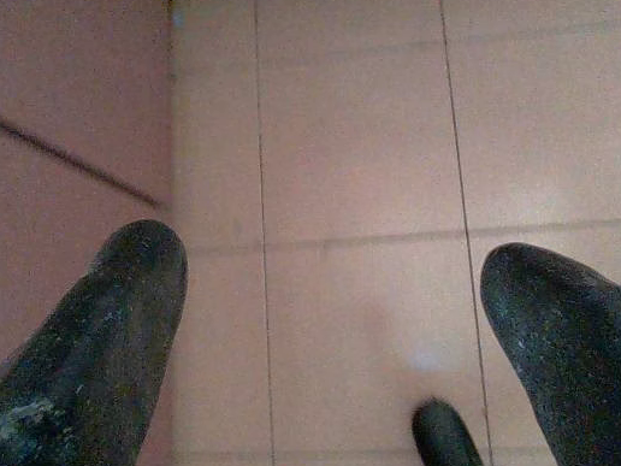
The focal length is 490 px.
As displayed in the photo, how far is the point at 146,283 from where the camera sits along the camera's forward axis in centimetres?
8.1

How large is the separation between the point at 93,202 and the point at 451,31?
587 mm

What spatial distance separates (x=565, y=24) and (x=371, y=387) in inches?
24.17

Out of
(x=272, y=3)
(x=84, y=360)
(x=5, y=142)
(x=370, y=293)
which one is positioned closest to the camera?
(x=84, y=360)

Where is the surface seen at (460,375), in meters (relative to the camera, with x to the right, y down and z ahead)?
(0.206, 0.196, 0.660)

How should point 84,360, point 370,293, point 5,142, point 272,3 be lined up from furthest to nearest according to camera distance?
1. point 272,3
2. point 370,293
3. point 5,142
4. point 84,360

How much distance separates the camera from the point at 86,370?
0.202 ft

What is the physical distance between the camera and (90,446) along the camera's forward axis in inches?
2.42

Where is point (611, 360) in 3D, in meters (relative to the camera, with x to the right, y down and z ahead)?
(0.041, 0.017, 0.064)

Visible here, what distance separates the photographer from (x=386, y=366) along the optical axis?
0.679m

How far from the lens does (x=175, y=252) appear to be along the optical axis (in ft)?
0.325

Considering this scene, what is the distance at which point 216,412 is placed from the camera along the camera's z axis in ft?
2.329

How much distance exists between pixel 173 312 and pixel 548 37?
0.800m

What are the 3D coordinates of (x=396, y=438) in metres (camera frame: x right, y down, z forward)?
(0.119, 0.285, 0.662)

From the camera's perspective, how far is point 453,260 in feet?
2.255

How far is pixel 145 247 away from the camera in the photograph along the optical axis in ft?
0.296

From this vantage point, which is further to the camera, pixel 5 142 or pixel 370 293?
pixel 370 293

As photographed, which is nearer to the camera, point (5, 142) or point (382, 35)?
point (5, 142)

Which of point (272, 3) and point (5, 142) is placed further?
point (272, 3)

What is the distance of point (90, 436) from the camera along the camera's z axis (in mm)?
61

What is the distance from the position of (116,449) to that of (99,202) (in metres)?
0.499

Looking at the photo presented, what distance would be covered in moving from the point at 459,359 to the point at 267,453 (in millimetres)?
304

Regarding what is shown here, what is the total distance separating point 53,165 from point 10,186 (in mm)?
61
